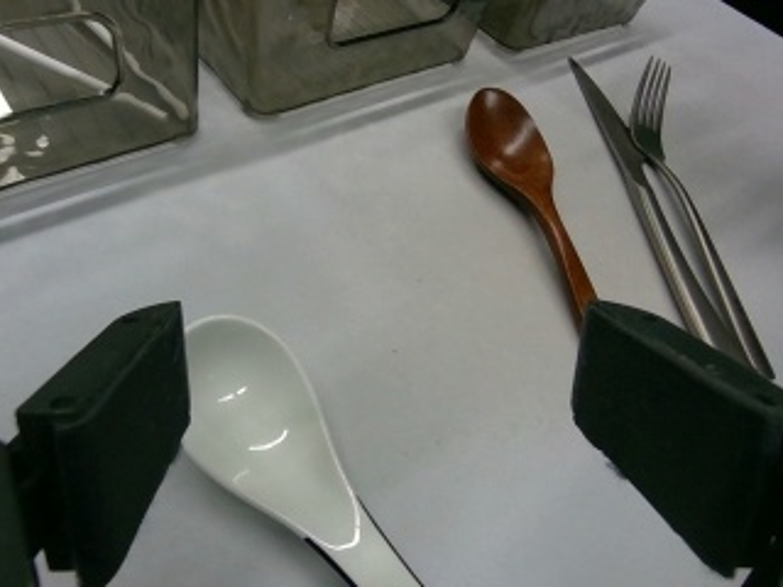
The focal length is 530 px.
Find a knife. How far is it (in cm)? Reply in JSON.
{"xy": [701, 319], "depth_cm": 22.6}
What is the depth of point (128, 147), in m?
0.216
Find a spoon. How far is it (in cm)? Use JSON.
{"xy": [258, 446], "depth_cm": 15.3}
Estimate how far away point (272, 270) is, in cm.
20.2
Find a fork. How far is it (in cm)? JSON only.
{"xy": [652, 91], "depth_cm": 33.8}
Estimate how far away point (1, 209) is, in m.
0.193
